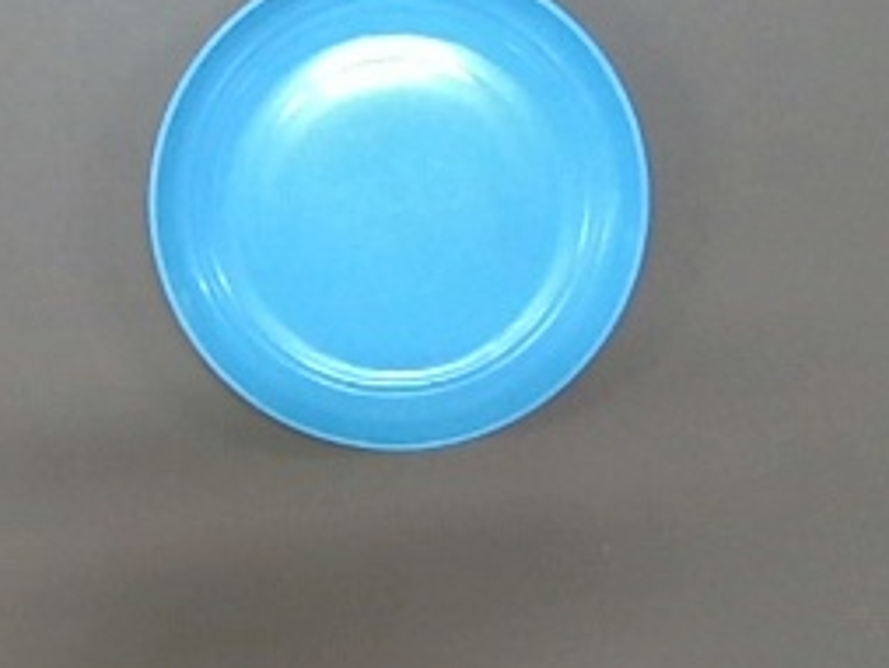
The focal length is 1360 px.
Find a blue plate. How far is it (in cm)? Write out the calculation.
Pixel: (397, 166)
Edge pixels: (223, 376), (574, 25)
Apparent size = √((574 − 223)² + (376 − 25)²) = 496 px
Actual size ≈ 19.6 cm
Distance = focal length × actual size / apparent size = 1360 × 19.6 / 496 = 53.7 cm
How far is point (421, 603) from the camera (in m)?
0.591
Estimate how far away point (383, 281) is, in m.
0.560
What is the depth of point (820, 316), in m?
0.568
